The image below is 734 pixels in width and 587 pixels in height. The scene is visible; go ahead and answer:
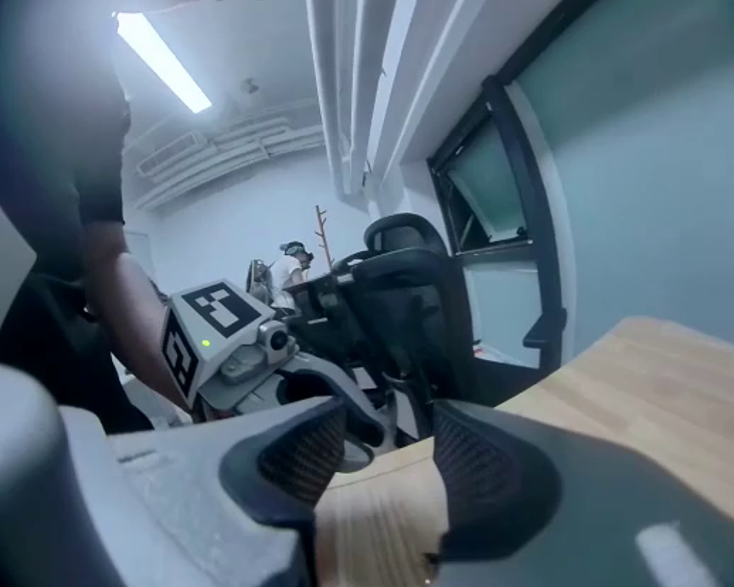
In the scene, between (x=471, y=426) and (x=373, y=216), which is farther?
(x=373, y=216)

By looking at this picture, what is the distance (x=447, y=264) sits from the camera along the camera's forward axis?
32.1 cm

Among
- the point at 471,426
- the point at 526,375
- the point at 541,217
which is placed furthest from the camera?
the point at 541,217

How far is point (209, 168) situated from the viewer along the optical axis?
221.7 cm

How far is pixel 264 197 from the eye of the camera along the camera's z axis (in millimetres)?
2594

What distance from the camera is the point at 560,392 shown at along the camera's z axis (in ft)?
0.816

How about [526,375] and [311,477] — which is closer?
[311,477]

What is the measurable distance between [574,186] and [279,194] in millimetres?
2964

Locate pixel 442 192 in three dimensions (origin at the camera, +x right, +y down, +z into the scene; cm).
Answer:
(65.2, -89.3, 170.3)

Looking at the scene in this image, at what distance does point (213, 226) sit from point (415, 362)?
3168 millimetres

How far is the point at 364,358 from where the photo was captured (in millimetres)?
1012

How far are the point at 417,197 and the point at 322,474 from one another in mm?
1963

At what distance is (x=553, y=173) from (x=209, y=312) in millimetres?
1262

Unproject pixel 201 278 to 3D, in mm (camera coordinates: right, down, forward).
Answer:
(-2261, -200, 2582)

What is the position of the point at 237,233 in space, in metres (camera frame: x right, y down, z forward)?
(-1.723, -0.788, 2.594)

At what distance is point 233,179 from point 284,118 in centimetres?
107.5

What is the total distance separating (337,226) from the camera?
8.847 feet

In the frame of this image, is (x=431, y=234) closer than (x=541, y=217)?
Yes

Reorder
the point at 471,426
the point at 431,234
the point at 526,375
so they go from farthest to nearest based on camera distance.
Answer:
the point at 526,375
the point at 431,234
the point at 471,426

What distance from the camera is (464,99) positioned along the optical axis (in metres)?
0.924

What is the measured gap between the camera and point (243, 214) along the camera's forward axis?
258.7cm

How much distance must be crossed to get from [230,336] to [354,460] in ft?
0.400

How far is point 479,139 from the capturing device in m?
1.126
